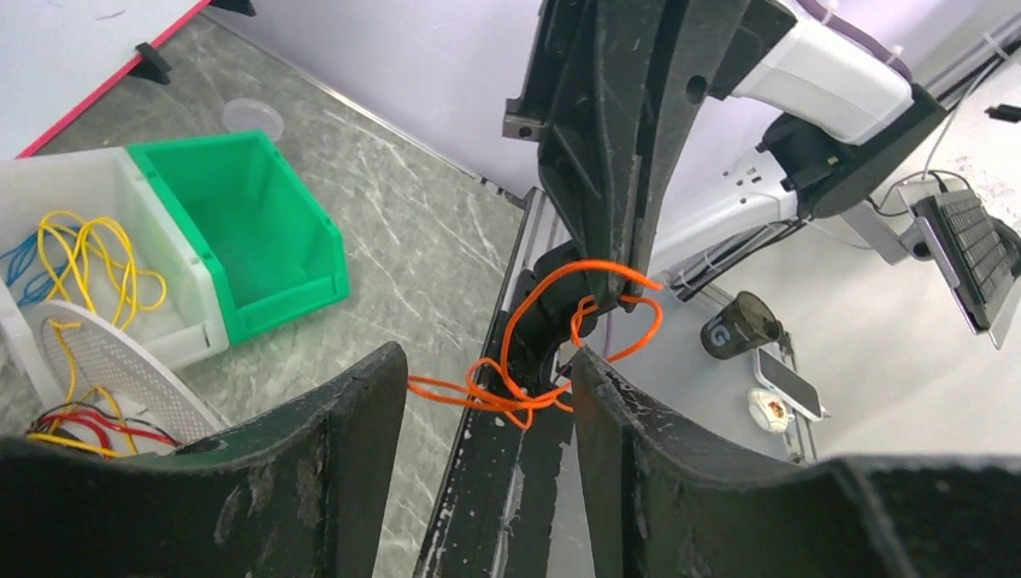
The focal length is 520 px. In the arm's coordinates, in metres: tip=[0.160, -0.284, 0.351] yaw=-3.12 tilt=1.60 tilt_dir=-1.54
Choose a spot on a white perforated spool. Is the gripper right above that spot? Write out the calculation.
White perforated spool: pixel (114, 364)
Where the gripper would land: below the picture
Gap right in the picture ≈ -0.125 m
Gap up in the picture ≈ 0.059 m
Picture right, in the arm's axes = (cos(yaw), sin(yaw)) = (cos(-3.12), sin(-3.12)) = (-1.000, -0.022)
Picture up, in the arm's axes = (-sin(yaw), cos(yaw)) = (0.022, -1.000)
Move = gap right * picture right + gap up * picture up = -0.125 * (-1.000, -0.022) + 0.059 * (0.022, -1.000) = (0.126, -0.056) m
Goal = tip + move = (0.160, -0.284) + (0.126, -0.056) = (0.286, -0.340) m
Distance to move = sqrt(0.126^2 + (-0.056)^2) = 0.138 m
Lined up (within 0.02 m)? 0.138 >= 0.02, so no
